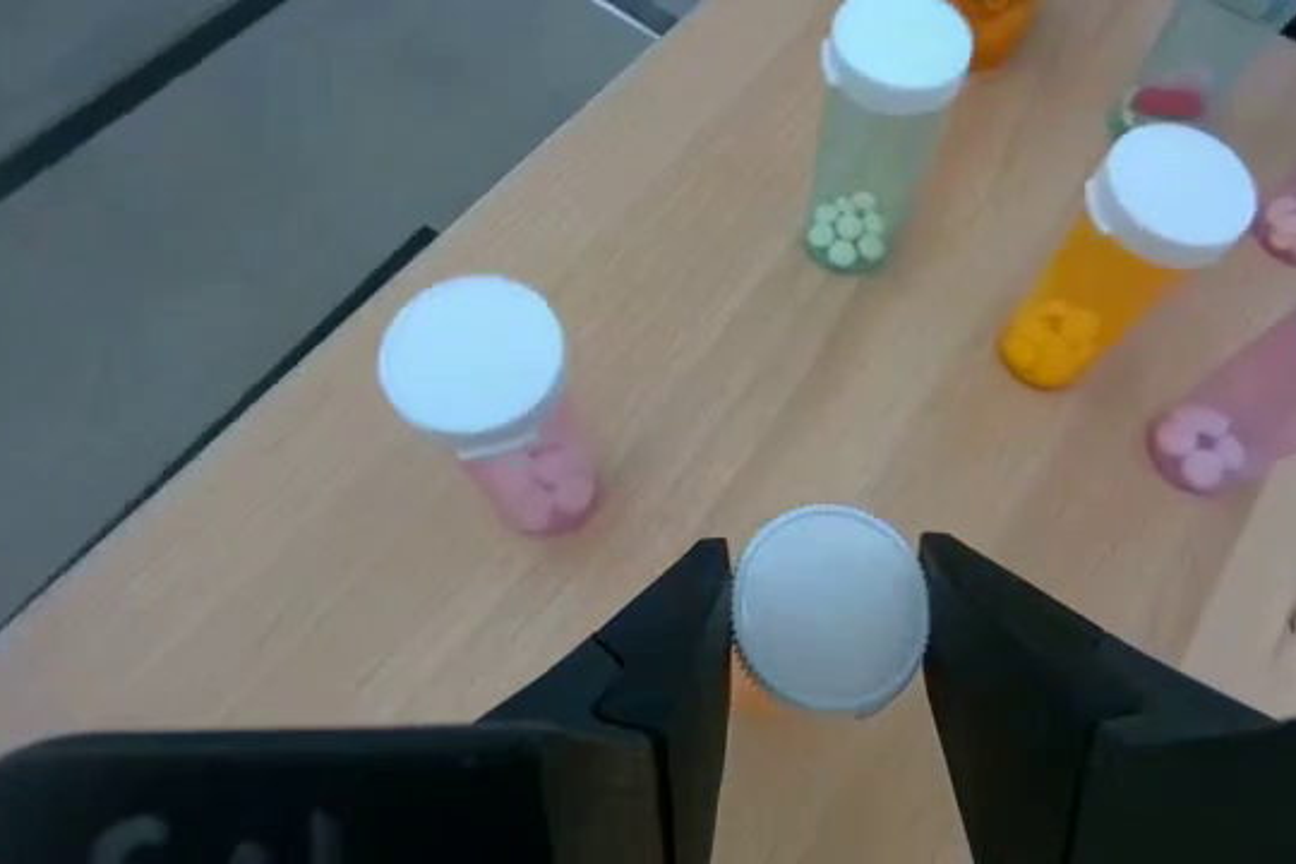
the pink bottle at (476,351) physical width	0.022 m
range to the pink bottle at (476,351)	0.111 m
